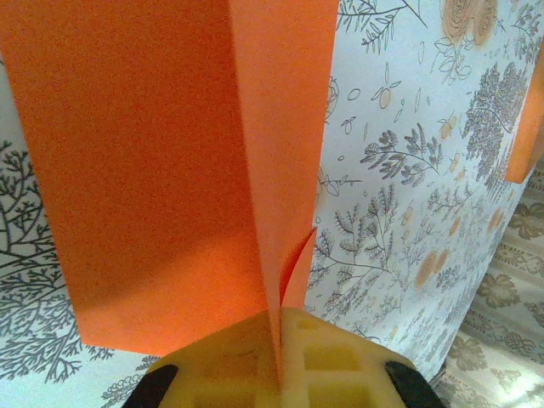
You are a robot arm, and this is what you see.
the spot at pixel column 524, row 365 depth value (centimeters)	56.8
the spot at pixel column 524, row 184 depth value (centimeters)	51.3
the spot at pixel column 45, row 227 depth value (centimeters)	7.7
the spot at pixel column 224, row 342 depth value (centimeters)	7.2
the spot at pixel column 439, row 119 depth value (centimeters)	20.8
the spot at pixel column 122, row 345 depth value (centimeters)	9.9
